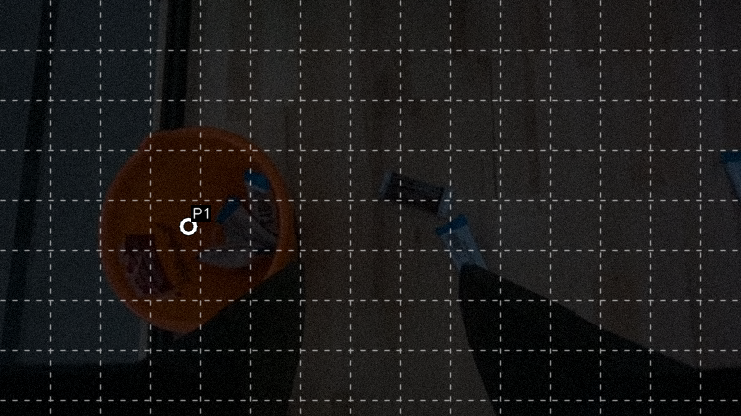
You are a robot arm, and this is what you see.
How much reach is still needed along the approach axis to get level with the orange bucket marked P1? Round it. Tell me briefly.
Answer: 30 cm from the fingertips.
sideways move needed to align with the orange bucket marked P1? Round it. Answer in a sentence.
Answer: It comes to 18 cm to the left.
